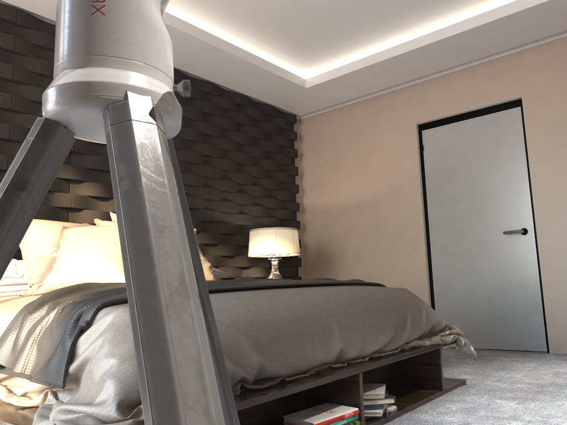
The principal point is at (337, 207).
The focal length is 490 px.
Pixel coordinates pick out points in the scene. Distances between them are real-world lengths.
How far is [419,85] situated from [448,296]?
202cm

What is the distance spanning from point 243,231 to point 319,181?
1131 millimetres

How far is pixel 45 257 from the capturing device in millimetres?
2545

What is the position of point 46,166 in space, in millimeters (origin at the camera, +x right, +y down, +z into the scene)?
(-221, -32, 371)

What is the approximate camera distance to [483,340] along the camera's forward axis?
13.6 ft

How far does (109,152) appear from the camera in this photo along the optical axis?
33cm

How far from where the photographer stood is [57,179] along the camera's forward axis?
3.30 meters

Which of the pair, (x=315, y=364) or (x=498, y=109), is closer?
(x=315, y=364)

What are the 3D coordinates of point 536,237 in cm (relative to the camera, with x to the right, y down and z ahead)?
(162, 24, 396)

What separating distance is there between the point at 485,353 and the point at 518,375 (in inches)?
37.1

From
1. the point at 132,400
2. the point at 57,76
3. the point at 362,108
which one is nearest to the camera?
the point at 57,76

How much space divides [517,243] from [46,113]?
13.4 feet

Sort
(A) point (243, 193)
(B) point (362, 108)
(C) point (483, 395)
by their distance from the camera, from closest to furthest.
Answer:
(C) point (483, 395), (A) point (243, 193), (B) point (362, 108)

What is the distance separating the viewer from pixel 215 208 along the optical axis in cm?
438

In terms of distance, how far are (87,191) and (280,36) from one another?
1962mm

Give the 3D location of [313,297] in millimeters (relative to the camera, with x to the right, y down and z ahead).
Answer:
(-98, 378, 2039)

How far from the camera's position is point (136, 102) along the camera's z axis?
1.15ft

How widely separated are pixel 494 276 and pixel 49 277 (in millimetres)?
3280

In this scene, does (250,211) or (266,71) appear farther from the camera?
(250,211)

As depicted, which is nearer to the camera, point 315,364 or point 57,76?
point 57,76

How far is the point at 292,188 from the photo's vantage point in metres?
5.26

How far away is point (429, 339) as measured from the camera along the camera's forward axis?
258cm

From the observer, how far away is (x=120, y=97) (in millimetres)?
350
